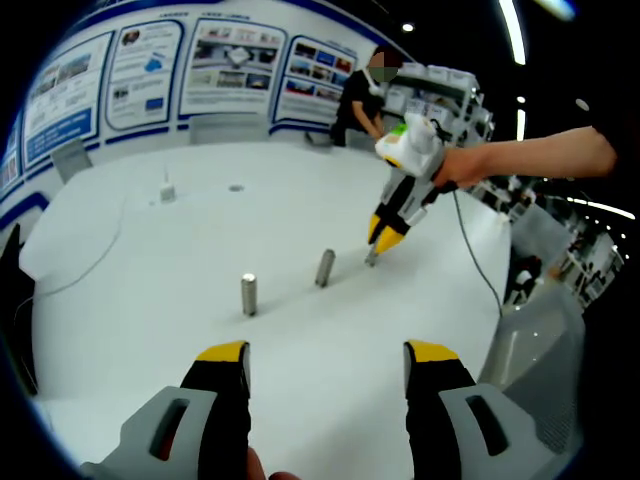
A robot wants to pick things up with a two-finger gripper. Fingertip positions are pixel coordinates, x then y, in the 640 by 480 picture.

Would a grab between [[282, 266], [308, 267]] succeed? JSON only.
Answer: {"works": false, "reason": "misses"}

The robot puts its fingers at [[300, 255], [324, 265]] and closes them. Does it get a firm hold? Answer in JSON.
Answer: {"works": false, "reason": "finger_hits_object"}

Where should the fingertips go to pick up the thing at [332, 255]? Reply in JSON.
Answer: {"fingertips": [[311, 269], [337, 270]]}

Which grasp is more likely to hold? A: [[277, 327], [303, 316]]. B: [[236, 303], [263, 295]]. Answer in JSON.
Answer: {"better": "B", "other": "misses"}

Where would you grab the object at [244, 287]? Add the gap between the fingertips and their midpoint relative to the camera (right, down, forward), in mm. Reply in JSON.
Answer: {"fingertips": [[238, 285], [260, 311]], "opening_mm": 42, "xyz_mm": [-79, 56, 210]}

